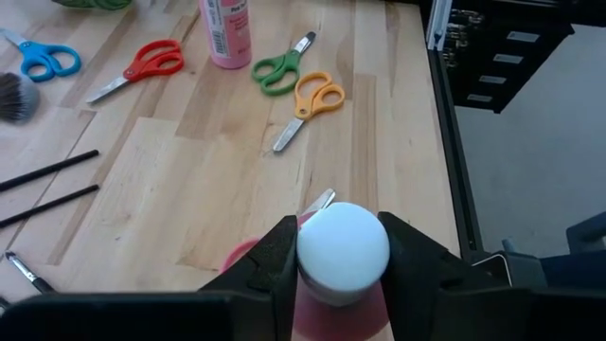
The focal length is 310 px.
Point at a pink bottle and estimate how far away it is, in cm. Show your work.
Position in the image: (232, 56)
Opposite edges: (207, 35), (249, 31)
Apparent size = √((249 − 207)² + (35 − 31)²) = 42 px
Physical size ≈ 4.5 cm
Distance from the camera = focal length × physical size ÷ apparent size = 310 × 4.5 ÷ 42 = 33.2 cm
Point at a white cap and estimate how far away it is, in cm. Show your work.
Position in the image: (342, 240)
Opposite edges: (306, 281), (379, 221)
Apparent size = √((379 − 306)² + (281 − 221)²) = 94 px
Physical size ≈ 2.8 cm
Distance from the camera = focal length × physical size ÷ apparent size = 310 × 2.8 ÷ 94 = 9.2 cm
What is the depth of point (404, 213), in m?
0.276
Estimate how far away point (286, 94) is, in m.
0.347
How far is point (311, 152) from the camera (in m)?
0.306
